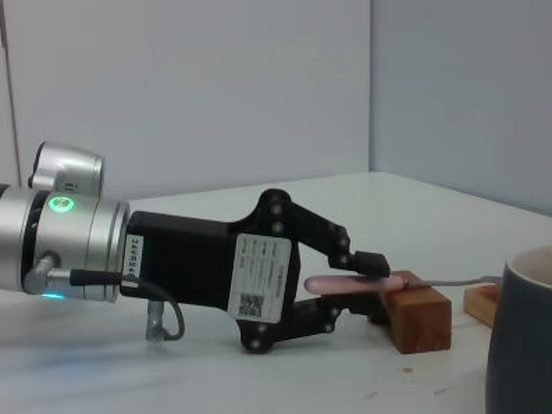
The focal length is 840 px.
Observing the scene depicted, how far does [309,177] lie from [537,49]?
309mm

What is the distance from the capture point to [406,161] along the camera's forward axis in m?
0.954

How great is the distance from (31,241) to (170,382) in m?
0.104

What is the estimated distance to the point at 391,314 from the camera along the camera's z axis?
484mm

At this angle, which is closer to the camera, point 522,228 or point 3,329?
point 3,329

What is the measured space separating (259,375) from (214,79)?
0.511 metres

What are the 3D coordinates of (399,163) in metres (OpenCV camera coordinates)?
(0.142, -0.050, 0.967)

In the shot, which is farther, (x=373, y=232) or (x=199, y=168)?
(x=199, y=168)

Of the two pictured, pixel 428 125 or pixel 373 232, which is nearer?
pixel 373 232

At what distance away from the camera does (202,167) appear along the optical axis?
3.026ft

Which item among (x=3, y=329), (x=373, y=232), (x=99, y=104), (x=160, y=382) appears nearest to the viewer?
(x=160, y=382)

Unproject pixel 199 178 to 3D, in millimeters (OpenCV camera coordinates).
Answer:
(-84, -31, 924)

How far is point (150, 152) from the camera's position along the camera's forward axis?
89.6cm

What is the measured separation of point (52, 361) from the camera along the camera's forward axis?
0.476 m

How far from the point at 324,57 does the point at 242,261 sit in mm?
538

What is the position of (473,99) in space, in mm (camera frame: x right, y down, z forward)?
(197, -108, 844)

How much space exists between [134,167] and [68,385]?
1.544 feet

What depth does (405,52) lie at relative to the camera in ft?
3.014

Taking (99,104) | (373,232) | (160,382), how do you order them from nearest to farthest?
(160,382), (373,232), (99,104)

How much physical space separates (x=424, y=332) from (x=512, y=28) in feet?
1.353

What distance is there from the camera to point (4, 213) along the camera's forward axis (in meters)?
0.441

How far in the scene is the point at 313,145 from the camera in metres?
0.970

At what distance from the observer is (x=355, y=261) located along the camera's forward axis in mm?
476
